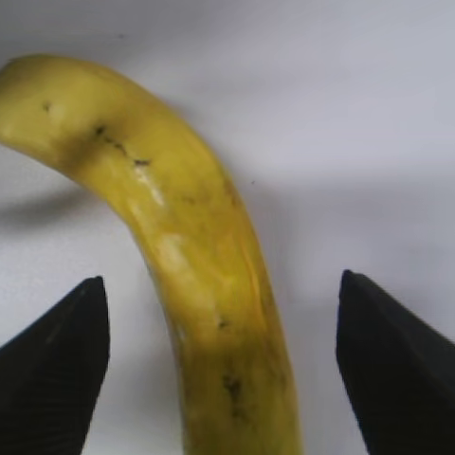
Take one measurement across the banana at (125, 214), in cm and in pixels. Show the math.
Actual size ≈ 13.5 cm
Edges: (2, 68), (299, 422)
Apparent size = √((299 - 2)² + (422 - 68)²) = 462 px
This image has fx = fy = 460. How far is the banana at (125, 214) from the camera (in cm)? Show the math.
Distance from the camera = focal length × actual size / apparent size = 460 × 13.5 / 462 = 13.4 cm
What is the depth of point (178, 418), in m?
0.16
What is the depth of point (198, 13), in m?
0.18
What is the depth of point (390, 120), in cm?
19.1
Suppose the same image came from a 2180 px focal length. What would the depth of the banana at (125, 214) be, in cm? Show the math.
Distance from the camera = focal length × actual size / apparent size = 2180 × 13.5 / 462 = 63.7 cm
